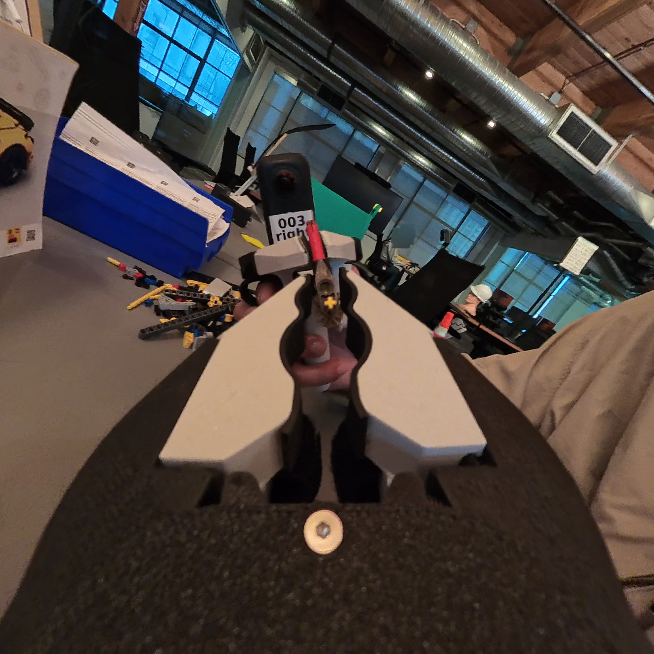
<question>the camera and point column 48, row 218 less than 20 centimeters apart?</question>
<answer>no</answer>
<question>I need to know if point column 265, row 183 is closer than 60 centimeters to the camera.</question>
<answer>yes</answer>
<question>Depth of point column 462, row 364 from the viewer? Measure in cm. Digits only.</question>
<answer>8.7</answer>
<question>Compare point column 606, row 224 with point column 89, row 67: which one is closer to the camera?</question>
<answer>point column 89, row 67</answer>
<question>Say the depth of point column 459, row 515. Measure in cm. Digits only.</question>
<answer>5.4</answer>
